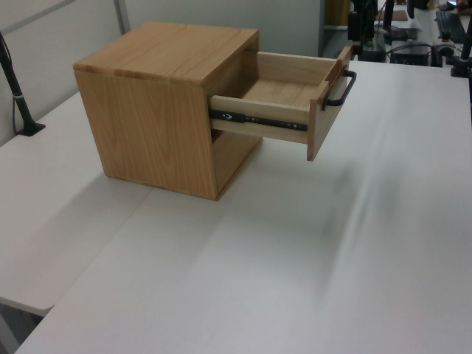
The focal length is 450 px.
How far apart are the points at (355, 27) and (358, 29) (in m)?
0.007
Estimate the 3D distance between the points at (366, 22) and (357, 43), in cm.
4.9
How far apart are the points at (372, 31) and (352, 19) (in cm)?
13.5
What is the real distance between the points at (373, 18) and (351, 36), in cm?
11.1
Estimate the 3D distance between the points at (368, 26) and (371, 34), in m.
0.021
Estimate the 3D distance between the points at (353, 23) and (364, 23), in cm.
3.6
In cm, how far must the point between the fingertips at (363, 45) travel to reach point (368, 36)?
4.3
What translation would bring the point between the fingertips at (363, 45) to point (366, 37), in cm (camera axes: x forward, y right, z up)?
2.9, 1.5, 2.8
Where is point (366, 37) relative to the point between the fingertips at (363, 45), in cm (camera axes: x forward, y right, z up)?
3.0, 1.4, 2.9
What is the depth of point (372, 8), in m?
1.015
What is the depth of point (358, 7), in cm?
98.2
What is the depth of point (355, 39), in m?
0.993
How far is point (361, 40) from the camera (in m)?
1.014
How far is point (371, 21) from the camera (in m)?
1.072
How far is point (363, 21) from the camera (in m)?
1.009
